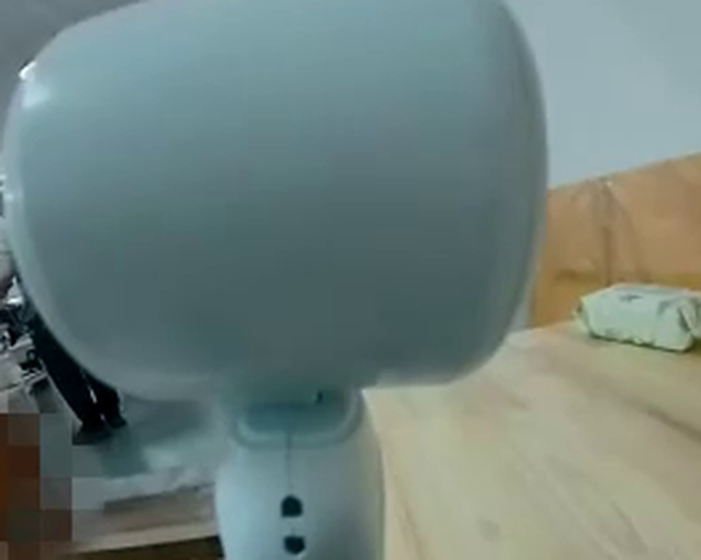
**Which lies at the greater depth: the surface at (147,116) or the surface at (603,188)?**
The surface at (603,188)

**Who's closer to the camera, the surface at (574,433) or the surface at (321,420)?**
The surface at (321,420)

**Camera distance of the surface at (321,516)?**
2 inches

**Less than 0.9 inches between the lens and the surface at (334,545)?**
Nope

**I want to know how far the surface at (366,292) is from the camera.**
2 inches

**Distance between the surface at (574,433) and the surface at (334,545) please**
12 inches

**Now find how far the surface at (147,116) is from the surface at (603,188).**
45 inches

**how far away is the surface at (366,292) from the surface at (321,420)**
1 inch

